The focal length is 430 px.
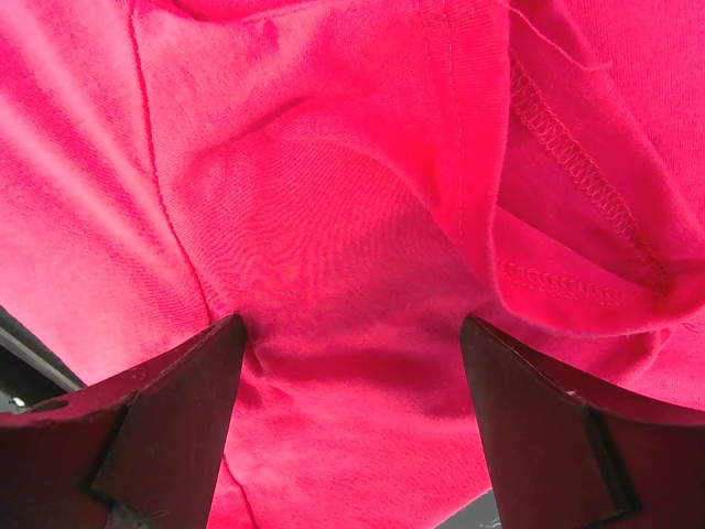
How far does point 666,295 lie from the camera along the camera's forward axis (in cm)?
12.7

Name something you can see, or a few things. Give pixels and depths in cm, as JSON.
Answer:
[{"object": "red shirt", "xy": [342, 219], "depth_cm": 12.2}]

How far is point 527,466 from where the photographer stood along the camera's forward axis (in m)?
0.09

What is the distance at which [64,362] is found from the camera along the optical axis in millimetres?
151

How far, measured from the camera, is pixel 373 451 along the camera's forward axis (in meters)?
0.17

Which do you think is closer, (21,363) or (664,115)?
(664,115)

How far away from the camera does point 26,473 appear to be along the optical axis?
2.07 inches

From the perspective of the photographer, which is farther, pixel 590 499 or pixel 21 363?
pixel 21 363

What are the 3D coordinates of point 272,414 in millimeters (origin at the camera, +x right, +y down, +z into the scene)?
(-31, 53, 157)

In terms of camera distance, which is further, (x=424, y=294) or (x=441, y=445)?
(x=441, y=445)

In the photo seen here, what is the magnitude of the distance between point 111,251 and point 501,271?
0.12m

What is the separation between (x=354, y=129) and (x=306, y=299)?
0.05 metres

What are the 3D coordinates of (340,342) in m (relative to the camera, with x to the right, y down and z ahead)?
(-0.005, 0.024, 0.140)

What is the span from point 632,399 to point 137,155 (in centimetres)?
12.8

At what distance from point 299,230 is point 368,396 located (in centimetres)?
6.1

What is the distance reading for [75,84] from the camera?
4.22 inches

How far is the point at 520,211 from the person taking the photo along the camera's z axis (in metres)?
0.12

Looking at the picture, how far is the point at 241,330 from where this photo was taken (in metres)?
0.14
